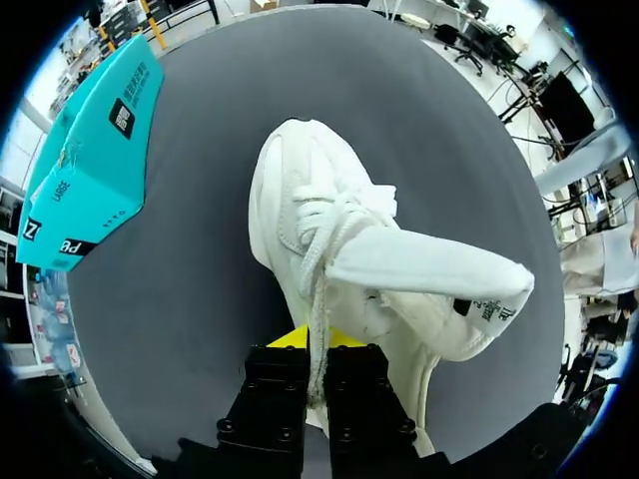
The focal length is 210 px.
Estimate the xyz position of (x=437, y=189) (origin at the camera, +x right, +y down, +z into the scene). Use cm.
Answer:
(14.8, -6.8, 22.3)

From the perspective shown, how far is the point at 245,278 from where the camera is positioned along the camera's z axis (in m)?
0.198

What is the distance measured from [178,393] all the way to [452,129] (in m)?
0.537

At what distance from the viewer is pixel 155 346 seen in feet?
0.583

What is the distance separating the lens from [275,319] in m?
0.192

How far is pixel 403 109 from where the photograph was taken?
24.6cm

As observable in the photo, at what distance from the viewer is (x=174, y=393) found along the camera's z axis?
0.167 metres

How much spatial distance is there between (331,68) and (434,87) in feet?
0.639

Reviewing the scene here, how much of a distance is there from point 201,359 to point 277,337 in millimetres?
95

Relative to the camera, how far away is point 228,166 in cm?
22.0

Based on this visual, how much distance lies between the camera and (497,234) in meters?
0.217

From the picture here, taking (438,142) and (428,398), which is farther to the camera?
(438,142)

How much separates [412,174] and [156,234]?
321mm

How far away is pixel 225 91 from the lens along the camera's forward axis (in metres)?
0.246

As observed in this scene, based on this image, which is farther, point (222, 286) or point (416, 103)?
point (416, 103)

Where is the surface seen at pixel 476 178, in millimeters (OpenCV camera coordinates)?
(231, -97, 231)
